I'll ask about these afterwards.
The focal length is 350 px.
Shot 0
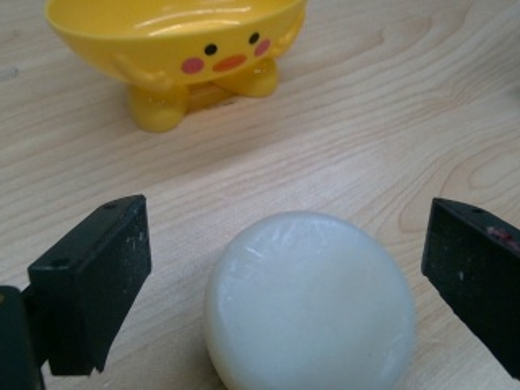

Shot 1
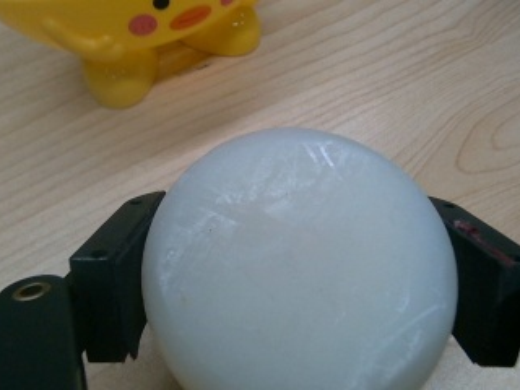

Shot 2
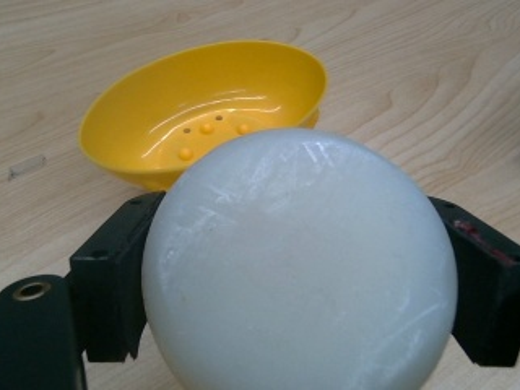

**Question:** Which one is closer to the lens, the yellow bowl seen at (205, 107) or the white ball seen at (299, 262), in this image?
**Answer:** The white ball

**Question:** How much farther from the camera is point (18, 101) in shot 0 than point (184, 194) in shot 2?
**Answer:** 4.3 inches

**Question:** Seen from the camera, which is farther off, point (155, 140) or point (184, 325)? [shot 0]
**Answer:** Point (155, 140)

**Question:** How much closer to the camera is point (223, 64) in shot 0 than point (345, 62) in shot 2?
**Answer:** 4.8 inches

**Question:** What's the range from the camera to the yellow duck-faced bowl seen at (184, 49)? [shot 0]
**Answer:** 5.7 inches

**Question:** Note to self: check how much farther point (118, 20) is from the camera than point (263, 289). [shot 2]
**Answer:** 8.7 inches

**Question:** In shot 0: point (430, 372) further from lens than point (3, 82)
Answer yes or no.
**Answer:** No

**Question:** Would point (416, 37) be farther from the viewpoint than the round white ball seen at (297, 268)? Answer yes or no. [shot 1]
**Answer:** Yes

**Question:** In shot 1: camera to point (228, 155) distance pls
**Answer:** 3.1 inches

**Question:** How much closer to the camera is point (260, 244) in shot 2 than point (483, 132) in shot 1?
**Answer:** 3.5 inches

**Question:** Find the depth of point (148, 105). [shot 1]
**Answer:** 6.2 inches

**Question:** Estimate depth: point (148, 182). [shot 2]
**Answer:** 6.1 inches

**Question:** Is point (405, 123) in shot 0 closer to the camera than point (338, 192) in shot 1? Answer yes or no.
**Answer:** No

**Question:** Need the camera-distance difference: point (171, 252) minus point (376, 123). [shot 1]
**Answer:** -3.4 inches

